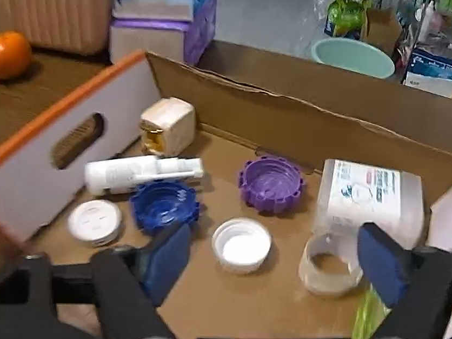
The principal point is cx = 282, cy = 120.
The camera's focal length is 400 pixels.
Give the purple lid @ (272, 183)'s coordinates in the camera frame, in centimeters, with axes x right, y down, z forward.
(-0.3, 4.0, 33.6)
